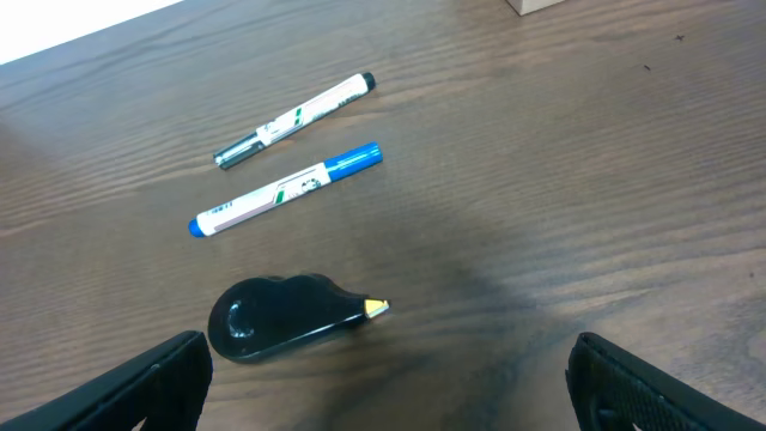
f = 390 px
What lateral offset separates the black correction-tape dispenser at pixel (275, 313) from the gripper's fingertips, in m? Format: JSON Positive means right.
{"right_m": -0.057}
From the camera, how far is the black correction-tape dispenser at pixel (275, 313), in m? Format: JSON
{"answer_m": 0.204}
